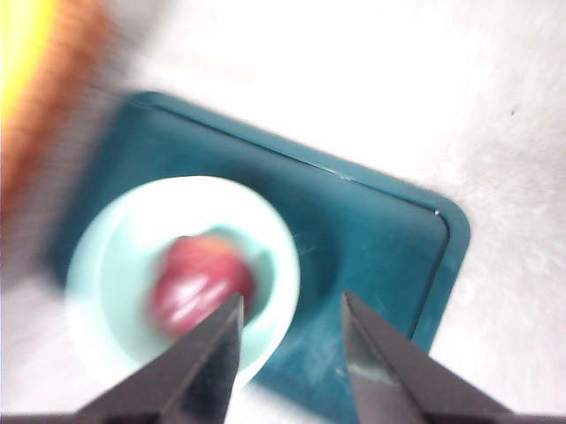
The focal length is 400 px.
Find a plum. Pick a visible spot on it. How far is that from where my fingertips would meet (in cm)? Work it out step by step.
Where the fingertips would meet: at (293, 306), depth ≈ 12.3 cm
Plum: at (205, 269), depth ≈ 23.0 cm
Forward = object depth - fingertip depth = 23.0 - 12.3 = 10.7 cm
Right of the fingertips ≈ -5.0 cm
Down from the fingertips ≈ 0.4 cm
Total distance = sqrt(forward^2 + right^2 + down^2) = sqrt(10.7^2 + (-5.0)^2 + 0.4^2) = 11.8 cm
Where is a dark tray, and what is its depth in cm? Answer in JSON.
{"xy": [376, 236], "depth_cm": 25.8}
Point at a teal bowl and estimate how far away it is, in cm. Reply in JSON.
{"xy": [117, 256], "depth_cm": 23.9}
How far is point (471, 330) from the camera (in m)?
0.243
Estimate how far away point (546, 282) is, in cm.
24.2
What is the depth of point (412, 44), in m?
0.282
